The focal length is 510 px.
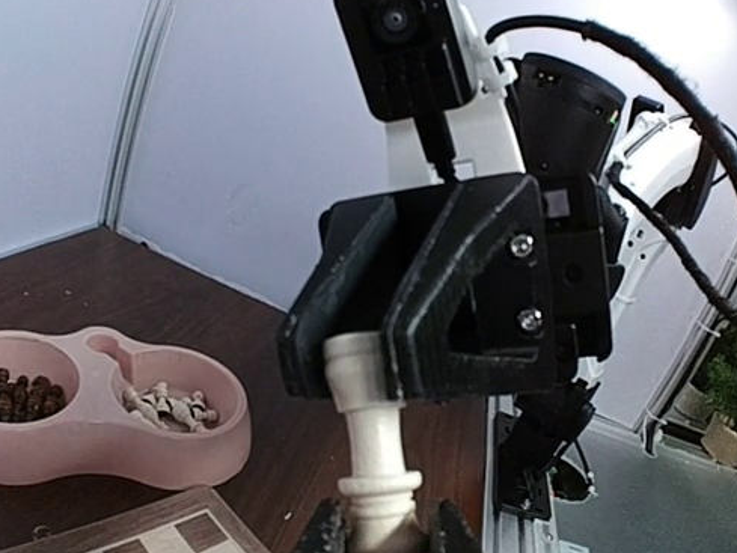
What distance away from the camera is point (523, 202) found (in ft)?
0.440

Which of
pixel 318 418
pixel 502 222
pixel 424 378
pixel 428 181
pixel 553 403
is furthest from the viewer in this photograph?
pixel 318 418

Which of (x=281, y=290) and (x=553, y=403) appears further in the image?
(x=281, y=290)

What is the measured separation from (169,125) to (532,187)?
0.807 metres

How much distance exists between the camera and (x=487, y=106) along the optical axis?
0.524 feet

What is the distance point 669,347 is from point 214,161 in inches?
31.58

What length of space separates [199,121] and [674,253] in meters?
0.787

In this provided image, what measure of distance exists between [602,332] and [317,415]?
45.3 cm

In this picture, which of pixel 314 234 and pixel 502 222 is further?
pixel 314 234

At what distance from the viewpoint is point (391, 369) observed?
8.9 centimetres

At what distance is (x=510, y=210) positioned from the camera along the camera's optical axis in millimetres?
129

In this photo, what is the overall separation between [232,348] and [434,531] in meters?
0.579

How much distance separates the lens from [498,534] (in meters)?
0.464

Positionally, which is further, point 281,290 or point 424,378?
point 281,290

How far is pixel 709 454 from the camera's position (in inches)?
29.27

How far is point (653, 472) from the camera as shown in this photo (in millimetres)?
647

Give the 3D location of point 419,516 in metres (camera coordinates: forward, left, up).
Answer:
(0.462, -0.049, -0.236)

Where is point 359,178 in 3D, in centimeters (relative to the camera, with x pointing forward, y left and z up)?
(75.2, 1.4, 14.7)

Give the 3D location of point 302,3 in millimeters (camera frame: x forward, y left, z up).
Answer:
(699, 104, 418)

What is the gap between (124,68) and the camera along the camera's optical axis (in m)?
0.745

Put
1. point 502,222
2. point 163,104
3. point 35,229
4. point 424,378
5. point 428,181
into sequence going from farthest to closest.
point 163,104 → point 35,229 → point 428,181 → point 502,222 → point 424,378

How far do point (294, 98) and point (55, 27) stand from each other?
382 mm

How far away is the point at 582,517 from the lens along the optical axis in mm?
517
